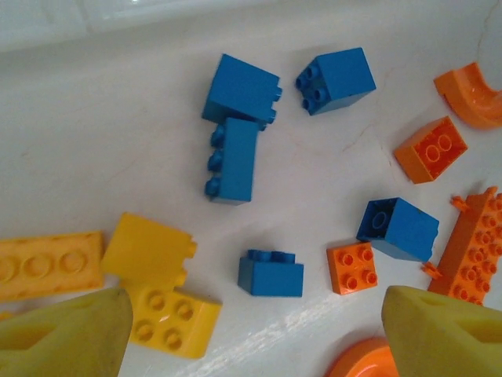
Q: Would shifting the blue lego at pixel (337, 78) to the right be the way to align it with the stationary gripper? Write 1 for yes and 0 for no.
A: 0
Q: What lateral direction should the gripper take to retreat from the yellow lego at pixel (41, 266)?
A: Right.
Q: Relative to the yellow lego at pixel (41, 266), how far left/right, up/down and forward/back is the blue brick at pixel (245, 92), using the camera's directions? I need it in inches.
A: Right: 4.2 inches, up: 3.9 inches, forward: 0.9 inches.
